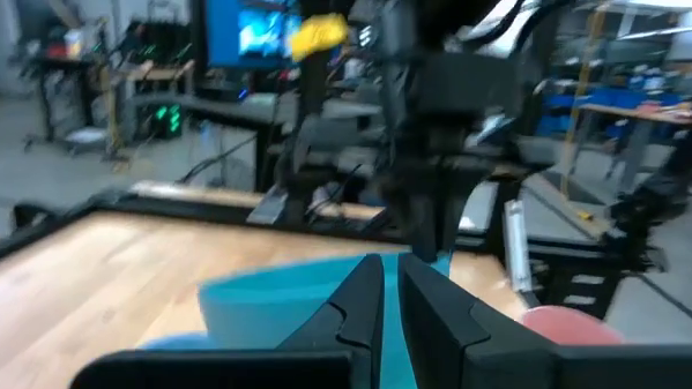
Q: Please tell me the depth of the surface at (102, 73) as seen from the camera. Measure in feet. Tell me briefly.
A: I'd estimate 13.9 ft.
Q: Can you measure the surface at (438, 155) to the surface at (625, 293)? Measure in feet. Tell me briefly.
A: My estimate is 9.8 ft.
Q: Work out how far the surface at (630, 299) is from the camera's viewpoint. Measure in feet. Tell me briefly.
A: Roughly 7.9 ft.
